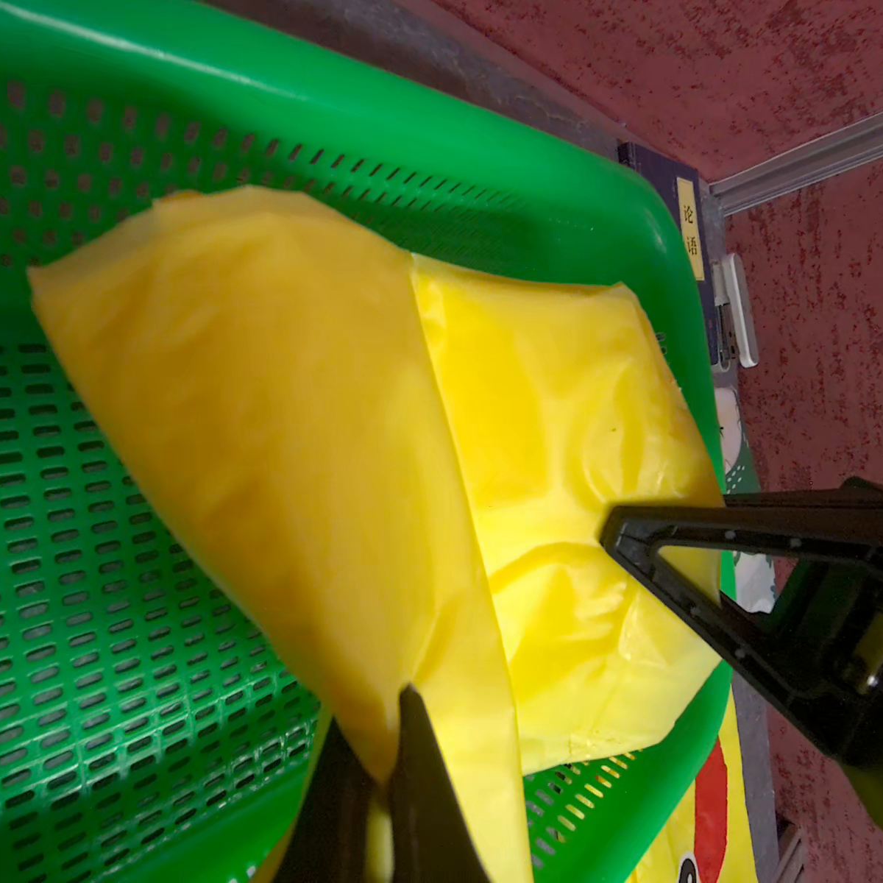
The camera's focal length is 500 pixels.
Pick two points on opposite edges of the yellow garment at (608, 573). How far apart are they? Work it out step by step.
True size: about 17.0 cm
Edge pixels: (543, 285), (648, 744)
Size in pixels = sqrt((648 - 543)^2 + (744 - 285)^2) = 471 px
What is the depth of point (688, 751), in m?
0.233
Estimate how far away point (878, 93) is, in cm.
47.2
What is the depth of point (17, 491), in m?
0.160
